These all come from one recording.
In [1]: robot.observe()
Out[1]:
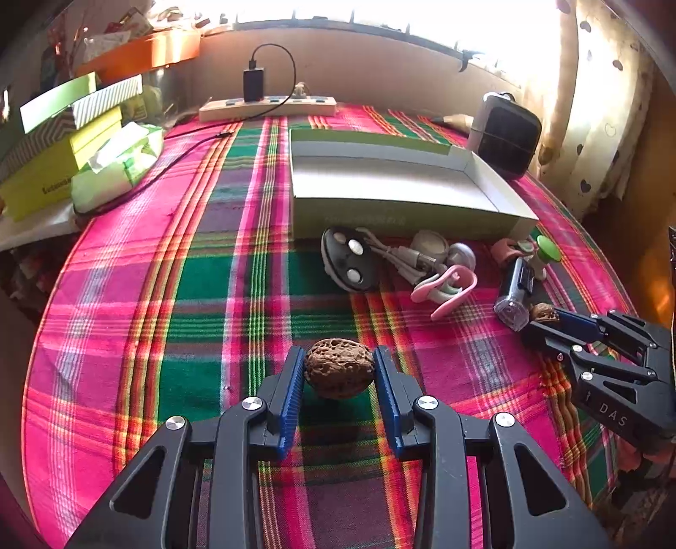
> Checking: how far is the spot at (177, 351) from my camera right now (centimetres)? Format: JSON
{"value_cm": 12.3}
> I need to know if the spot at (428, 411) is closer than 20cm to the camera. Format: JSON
{"value": true}
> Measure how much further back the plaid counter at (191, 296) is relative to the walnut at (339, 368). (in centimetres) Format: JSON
{"value_cm": 4.7}
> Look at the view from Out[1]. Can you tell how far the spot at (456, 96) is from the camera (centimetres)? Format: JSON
{"value_cm": 51.3}
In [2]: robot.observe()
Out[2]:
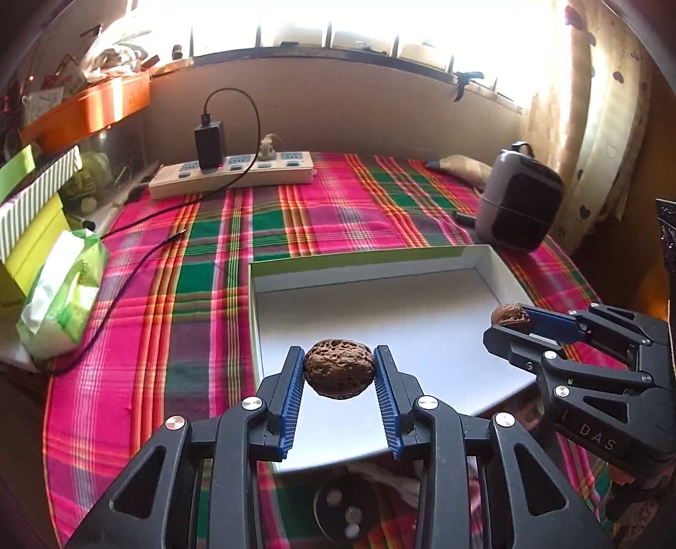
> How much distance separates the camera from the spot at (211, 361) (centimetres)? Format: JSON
{"value_cm": 16.9}
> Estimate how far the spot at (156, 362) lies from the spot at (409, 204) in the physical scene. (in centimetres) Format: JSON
{"value_cm": 35.8}
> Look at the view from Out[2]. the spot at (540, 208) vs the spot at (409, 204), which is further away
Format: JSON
{"value": "spot at (409, 204)"}
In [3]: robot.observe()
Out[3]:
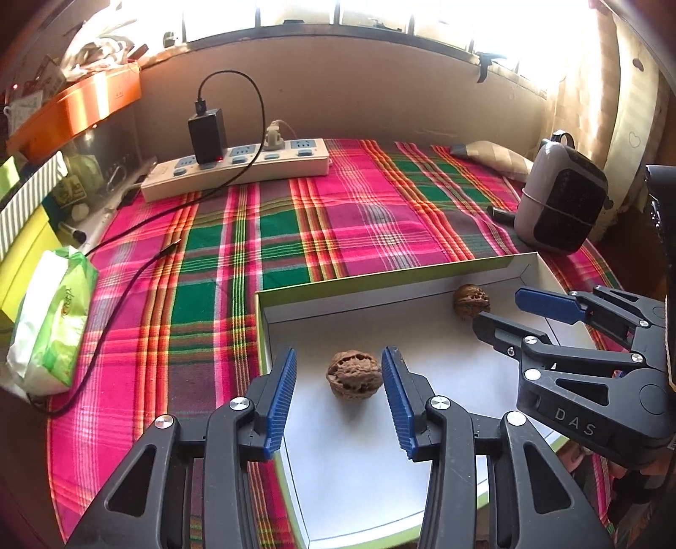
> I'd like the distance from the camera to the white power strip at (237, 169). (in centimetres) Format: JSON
{"value_cm": 27.3}
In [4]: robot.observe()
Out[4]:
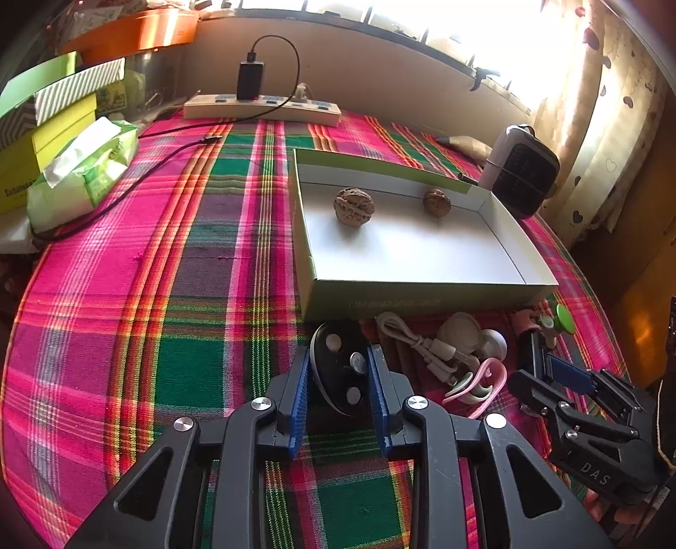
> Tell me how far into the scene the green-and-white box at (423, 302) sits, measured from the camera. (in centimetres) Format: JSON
{"value_cm": 14.7}
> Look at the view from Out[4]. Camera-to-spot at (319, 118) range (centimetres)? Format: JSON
{"value_cm": 34.3}
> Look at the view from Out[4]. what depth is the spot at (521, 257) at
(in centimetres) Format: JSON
{"value_cm": 23.3}
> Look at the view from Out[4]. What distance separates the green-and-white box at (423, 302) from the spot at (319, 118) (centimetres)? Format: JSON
{"value_cm": 34.4}
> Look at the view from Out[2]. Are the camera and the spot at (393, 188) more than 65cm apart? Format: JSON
{"value": false}
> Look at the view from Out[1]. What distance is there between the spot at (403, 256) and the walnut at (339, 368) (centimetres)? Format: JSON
{"value_cm": 9.8}
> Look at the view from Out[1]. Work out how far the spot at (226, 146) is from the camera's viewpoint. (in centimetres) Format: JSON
{"value_cm": 28.0}
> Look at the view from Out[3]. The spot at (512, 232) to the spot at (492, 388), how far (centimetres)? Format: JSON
{"value_cm": 20.6}
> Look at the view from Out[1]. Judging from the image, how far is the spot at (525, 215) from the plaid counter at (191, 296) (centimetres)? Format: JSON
{"value_cm": 31.2}
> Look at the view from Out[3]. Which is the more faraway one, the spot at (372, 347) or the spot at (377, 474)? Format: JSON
{"value": "spot at (372, 347)"}
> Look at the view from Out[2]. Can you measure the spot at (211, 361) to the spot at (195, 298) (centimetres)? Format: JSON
{"value_cm": 6.5}
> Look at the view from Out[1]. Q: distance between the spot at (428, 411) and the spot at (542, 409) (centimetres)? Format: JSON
{"value_cm": 12.8}
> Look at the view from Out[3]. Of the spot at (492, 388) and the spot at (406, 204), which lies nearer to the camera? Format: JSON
{"value": "spot at (492, 388)"}
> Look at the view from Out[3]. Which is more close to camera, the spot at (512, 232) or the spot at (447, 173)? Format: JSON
{"value": "spot at (512, 232)"}
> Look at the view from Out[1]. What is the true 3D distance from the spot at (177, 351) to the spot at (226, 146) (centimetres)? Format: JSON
{"value_cm": 27.4}
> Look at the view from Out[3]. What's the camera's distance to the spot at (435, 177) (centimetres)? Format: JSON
{"value_cm": 33.2}
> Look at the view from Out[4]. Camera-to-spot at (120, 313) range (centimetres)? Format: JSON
{"value_cm": 11.2}
